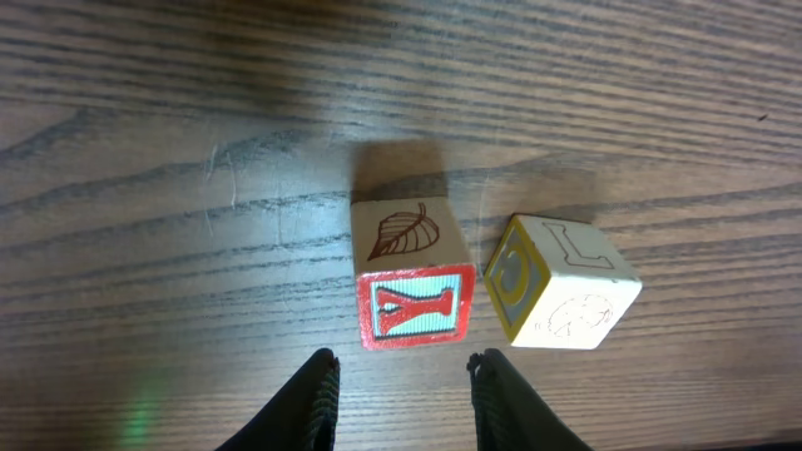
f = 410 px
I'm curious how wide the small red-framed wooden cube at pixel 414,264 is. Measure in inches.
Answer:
1.1 inches.
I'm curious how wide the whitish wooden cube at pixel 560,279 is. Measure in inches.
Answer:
1.8 inches.
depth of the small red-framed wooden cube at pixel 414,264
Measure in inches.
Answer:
3.8 inches.
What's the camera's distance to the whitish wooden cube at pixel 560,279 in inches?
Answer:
4.2 inches.
